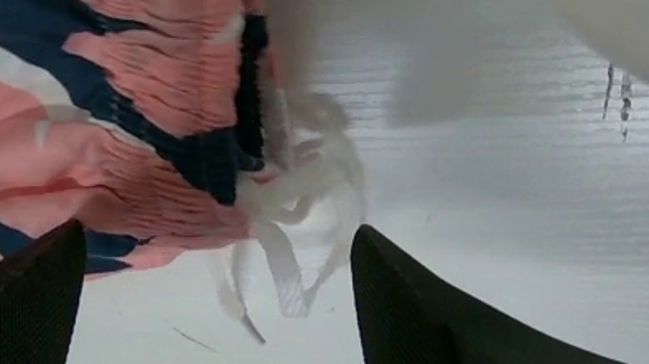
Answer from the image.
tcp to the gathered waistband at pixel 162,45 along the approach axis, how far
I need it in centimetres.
About 1.6 cm

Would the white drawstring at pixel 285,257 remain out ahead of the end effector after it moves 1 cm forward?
Yep

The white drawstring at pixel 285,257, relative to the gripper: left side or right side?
Right

